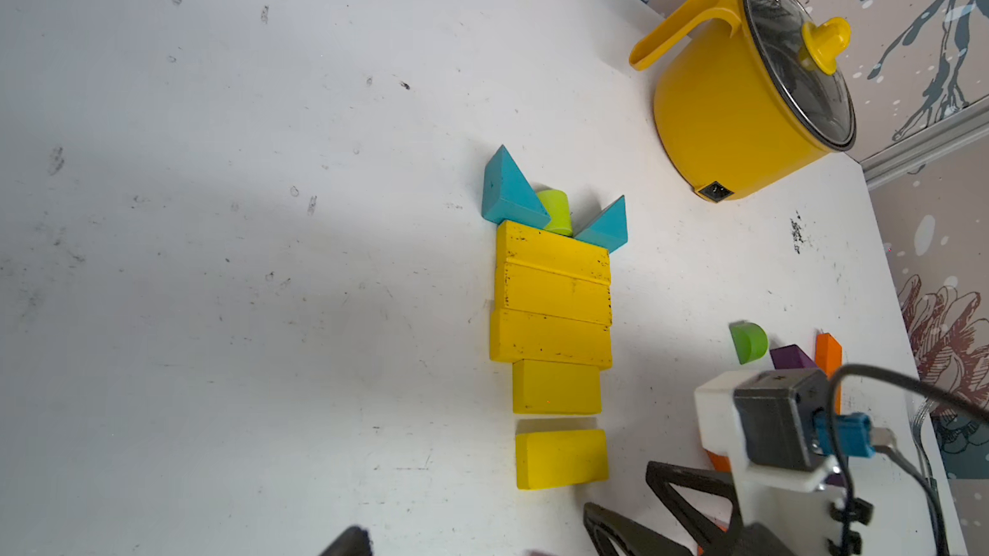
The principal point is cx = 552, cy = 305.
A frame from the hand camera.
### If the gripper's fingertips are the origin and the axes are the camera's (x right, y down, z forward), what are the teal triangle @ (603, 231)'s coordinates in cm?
(3.8, -9.9, 22.5)

